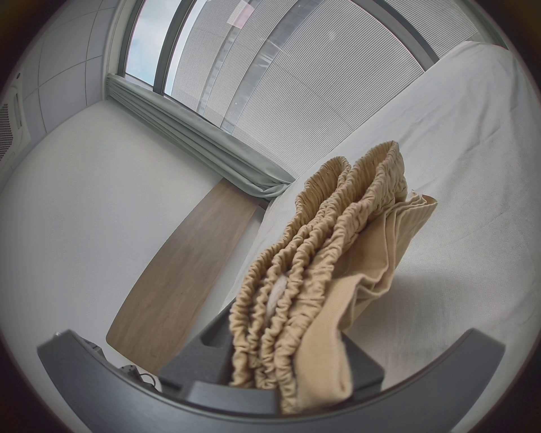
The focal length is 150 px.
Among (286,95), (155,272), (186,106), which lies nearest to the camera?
(155,272)

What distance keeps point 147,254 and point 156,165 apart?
74.3cm

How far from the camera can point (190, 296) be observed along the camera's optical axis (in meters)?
0.705

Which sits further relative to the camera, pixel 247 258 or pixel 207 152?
pixel 207 152

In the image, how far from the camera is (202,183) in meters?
1.121

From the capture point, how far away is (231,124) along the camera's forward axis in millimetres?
1080

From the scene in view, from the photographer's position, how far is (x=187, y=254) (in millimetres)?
810

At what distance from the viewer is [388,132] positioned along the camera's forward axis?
408 mm

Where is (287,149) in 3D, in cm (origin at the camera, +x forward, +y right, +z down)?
(107.9, 13.6, -52.9)

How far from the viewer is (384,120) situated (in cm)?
47.0

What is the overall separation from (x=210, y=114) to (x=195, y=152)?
36.3cm

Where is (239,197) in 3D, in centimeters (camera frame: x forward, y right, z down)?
(120.4, -25.8, -16.3)

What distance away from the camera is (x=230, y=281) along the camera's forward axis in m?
0.875

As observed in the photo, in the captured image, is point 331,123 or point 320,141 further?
point 320,141

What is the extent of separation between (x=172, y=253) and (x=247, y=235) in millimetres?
553

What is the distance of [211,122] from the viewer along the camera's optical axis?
3.639 ft

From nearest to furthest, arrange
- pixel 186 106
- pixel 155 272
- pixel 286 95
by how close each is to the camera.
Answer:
pixel 155 272, pixel 286 95, pixel 186 106

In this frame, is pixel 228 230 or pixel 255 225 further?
pixel 255 225

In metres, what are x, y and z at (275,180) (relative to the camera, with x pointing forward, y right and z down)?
(1.173, 0.043, -0.294)

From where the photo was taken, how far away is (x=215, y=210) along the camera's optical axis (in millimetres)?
1049

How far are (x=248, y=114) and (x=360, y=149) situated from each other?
2.855ft

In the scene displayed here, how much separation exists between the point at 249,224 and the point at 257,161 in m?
0.502

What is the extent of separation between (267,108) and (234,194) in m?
0.717
